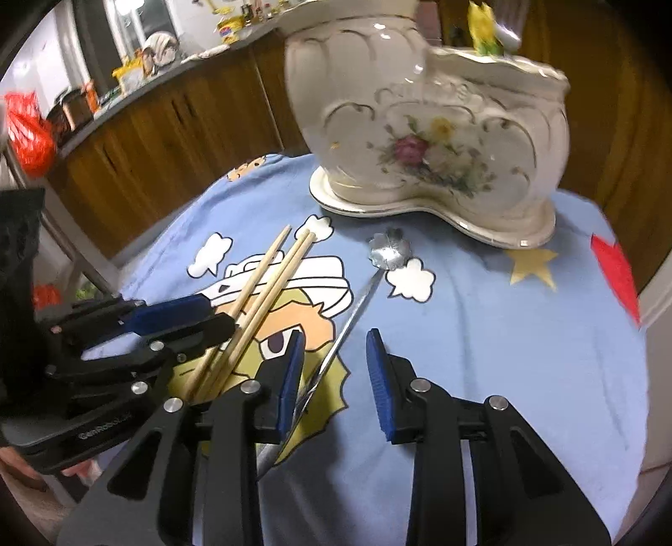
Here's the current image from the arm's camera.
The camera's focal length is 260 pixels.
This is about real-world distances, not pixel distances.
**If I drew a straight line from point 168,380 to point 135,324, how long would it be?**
2.3 inches

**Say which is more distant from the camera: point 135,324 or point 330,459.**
point 135,324

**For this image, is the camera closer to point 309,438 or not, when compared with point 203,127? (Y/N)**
Y

